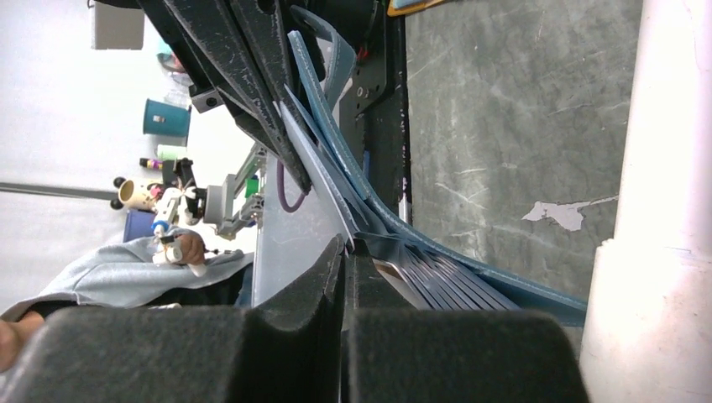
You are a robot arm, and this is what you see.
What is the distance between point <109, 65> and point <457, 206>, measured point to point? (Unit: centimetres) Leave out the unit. 296.1
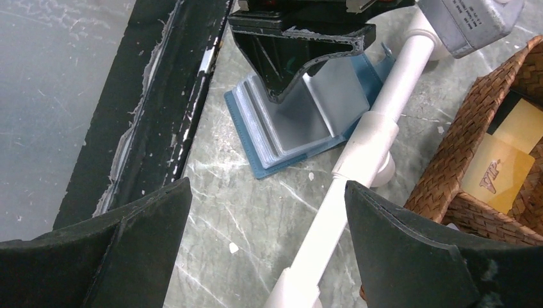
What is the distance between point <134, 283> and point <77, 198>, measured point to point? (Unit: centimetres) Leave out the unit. 26.7
